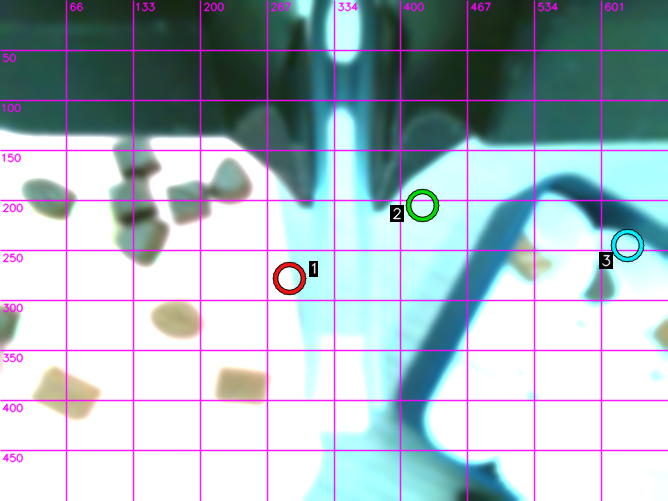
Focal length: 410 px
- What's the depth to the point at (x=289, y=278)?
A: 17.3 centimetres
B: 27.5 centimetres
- B
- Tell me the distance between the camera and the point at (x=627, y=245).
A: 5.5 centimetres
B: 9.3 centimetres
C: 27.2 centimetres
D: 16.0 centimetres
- C
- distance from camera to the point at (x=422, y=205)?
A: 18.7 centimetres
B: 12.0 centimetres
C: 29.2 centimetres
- C
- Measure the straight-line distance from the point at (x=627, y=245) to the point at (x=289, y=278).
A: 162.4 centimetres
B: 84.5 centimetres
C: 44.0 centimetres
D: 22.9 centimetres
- D
